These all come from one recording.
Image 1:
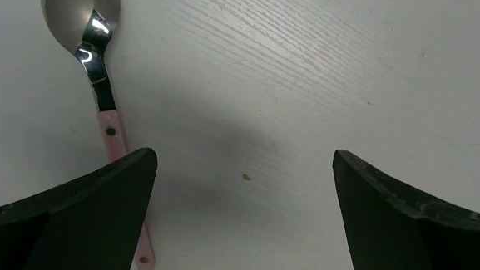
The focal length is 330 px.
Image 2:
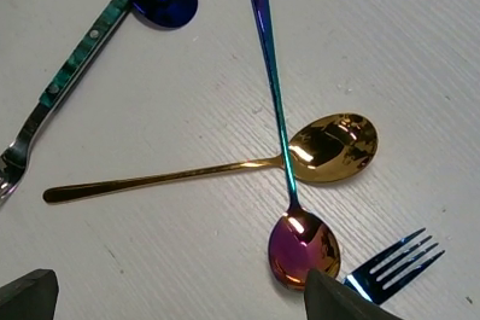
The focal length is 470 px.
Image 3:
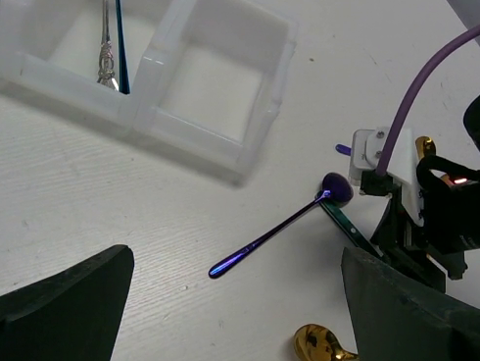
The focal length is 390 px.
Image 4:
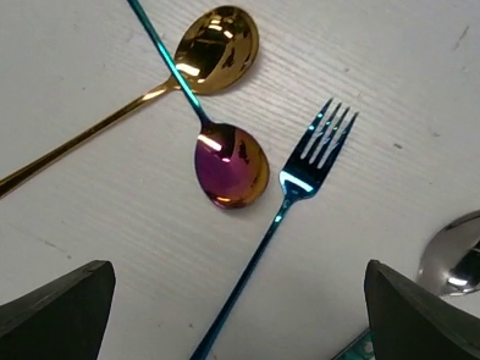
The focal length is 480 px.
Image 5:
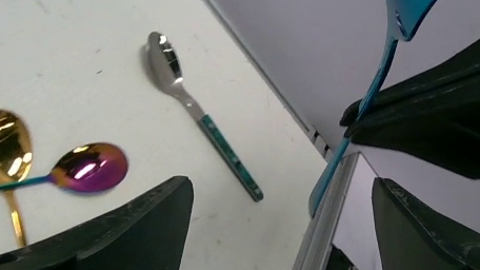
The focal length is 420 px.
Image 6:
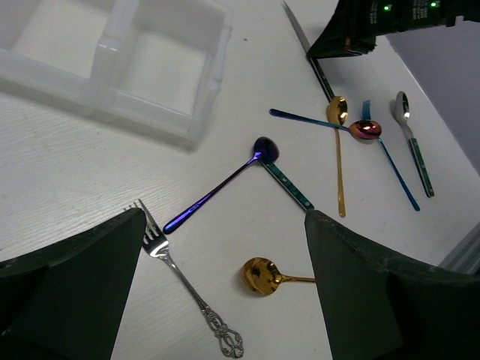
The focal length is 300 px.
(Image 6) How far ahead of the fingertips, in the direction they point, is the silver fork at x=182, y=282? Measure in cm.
Roughly 3.7 centimetres ahead of the tips.
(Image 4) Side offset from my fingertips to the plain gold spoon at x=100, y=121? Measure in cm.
8.4 centimetres left, more or less.
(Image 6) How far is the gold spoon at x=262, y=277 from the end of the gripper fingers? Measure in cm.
I'd put it at 20.8 centimetres.
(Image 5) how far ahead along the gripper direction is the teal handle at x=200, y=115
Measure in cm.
22.0 centimetres in the pointing direction.
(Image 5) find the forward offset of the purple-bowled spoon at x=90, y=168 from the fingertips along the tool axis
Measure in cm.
10.0 centimetres along the approach axis.
